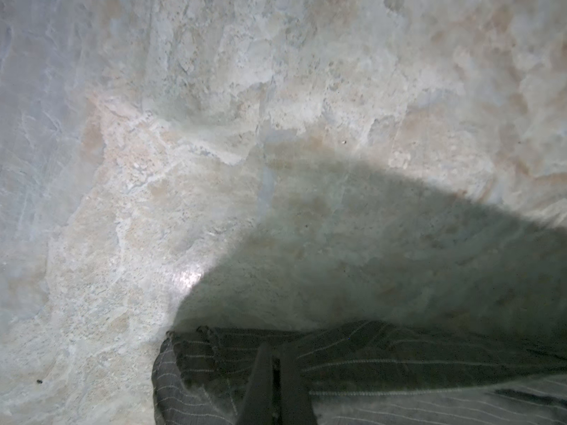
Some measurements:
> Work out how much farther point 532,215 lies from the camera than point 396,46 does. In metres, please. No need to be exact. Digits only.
0.03
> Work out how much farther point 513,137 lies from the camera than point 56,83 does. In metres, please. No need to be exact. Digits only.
0.03
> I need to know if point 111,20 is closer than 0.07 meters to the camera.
No
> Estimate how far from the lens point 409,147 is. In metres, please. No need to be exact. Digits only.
0.16
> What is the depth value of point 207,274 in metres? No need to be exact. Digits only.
0.17
